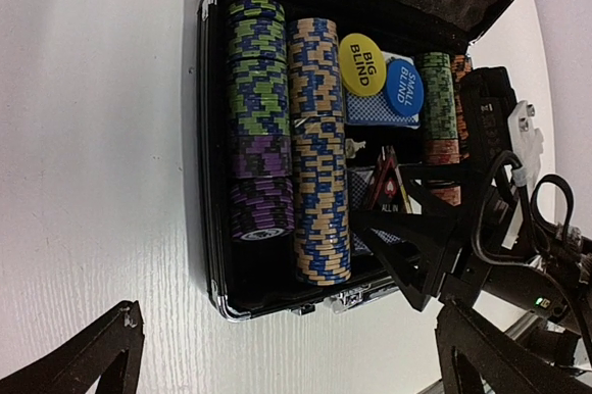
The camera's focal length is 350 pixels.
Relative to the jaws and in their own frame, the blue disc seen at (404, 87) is nine centimetres to the right, one centimetre up and twenty-one centimetres forward.
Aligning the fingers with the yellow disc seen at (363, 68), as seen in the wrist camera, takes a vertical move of three centimetres up.
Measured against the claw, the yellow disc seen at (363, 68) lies right.
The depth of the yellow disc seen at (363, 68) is twenty-six centimetres.
